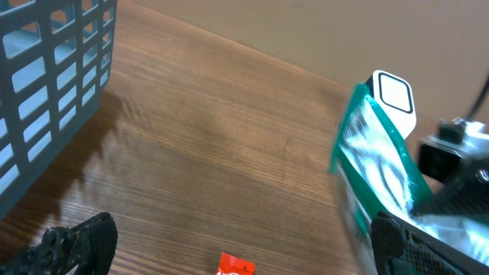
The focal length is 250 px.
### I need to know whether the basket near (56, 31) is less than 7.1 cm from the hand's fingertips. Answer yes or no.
No

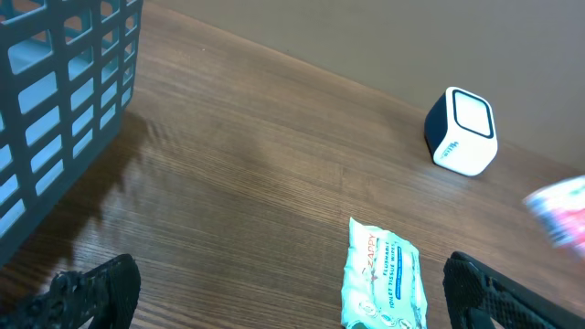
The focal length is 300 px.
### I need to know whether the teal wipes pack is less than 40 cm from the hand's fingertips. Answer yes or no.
Yes

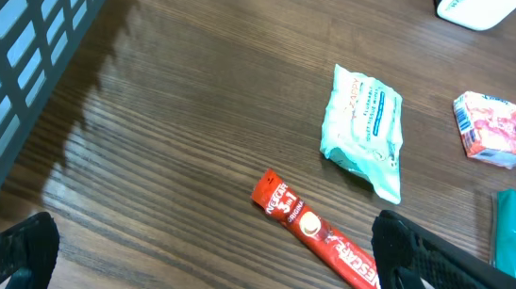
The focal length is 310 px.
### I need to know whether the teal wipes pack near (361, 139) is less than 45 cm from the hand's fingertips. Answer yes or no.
Yes

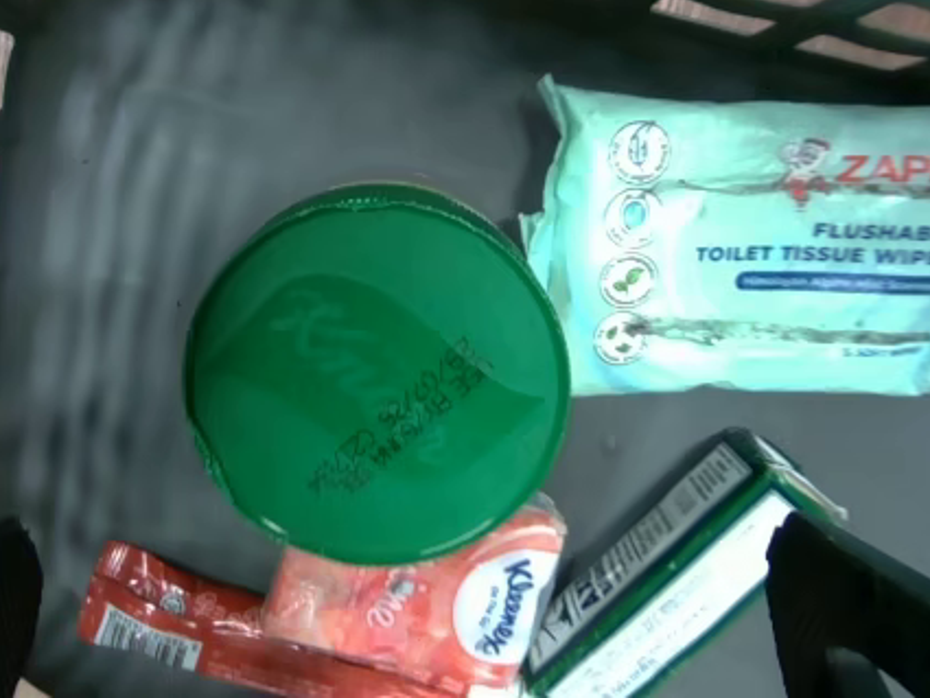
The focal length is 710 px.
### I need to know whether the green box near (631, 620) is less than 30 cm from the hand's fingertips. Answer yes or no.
Yes

